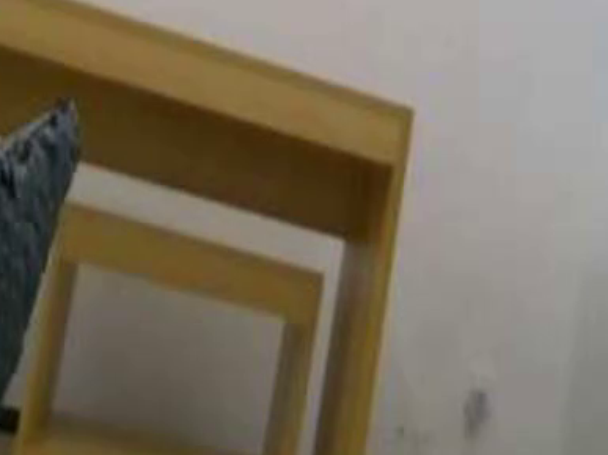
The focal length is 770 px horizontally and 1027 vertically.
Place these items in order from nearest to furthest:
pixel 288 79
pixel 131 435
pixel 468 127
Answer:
pixel 288 79, pixel 131 435, pixel 468 127

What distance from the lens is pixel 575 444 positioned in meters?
2.297

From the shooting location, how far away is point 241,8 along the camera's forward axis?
214.1 centimetres

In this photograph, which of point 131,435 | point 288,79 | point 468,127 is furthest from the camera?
point 468,127

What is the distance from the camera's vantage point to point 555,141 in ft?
7.547

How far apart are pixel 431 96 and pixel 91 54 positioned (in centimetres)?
109.2

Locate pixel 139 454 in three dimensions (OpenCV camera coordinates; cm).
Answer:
(-37.1, 38.0, 177.5)

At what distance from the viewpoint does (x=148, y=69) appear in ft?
4.911

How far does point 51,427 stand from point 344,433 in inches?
26.25

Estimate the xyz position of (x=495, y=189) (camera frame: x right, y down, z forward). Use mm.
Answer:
(577, -90, 2267)

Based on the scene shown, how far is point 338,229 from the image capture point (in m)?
1.919

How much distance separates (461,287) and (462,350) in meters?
0.137

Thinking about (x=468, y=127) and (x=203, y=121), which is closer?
(x=203, y=121)

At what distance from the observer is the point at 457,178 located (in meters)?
2.247

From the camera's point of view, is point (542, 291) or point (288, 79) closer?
point (288, 79)

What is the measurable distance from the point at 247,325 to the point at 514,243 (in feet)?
2.683

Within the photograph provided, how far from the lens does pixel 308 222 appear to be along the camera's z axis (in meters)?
1.907

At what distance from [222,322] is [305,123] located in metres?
0.706

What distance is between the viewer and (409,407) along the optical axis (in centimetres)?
221.5

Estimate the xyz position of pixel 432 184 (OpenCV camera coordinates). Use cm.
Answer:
(38.2, -10.0, 223.5)

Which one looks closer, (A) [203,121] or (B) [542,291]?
(A) [203,121]

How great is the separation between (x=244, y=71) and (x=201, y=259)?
0.325 metres

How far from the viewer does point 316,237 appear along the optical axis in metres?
2.215
